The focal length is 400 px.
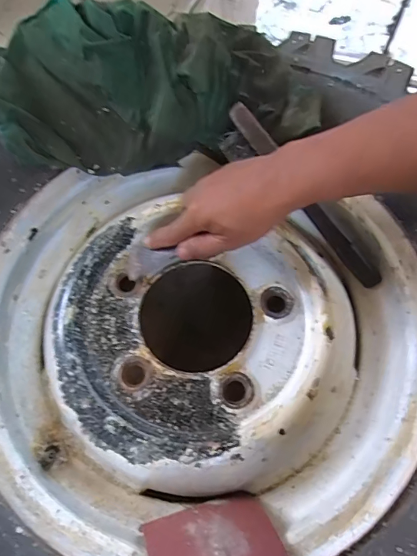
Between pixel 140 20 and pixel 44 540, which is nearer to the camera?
pixel 44 540

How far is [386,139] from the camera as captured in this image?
0.28m

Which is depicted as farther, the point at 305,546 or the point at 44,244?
the point at 44,244

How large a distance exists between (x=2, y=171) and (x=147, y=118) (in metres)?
0.17

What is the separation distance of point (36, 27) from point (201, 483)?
19.45 inches

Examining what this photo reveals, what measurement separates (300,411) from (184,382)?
4.25 inches

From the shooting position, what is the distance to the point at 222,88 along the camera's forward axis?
42.7cm

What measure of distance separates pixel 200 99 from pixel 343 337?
0.28 meters

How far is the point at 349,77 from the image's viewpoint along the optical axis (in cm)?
45.8

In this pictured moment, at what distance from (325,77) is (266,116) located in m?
0.09

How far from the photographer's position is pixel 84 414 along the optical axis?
35.9 centimetres

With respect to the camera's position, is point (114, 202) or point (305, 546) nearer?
point (305, 546)

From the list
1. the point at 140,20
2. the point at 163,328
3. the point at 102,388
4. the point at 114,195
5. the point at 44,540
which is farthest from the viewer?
the point at 163,328

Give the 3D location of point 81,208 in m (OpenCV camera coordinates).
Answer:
(-0.151, -0.083, 0.473)

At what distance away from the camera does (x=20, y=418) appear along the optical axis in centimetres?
38.1

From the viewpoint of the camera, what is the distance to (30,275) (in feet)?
1.46

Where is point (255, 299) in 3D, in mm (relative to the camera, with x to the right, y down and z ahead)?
(47, 22, 411)

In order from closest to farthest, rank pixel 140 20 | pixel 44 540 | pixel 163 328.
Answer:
pixel 44 540, pixel 140 20, pixel 163 328

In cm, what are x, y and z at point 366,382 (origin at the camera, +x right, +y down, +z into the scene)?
(15.4, 10.2, 39.9)

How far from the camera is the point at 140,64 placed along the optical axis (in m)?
0.41

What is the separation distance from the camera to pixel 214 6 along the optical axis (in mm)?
886

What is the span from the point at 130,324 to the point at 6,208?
0.19 meters

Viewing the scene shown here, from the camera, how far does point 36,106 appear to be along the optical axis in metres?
0.44
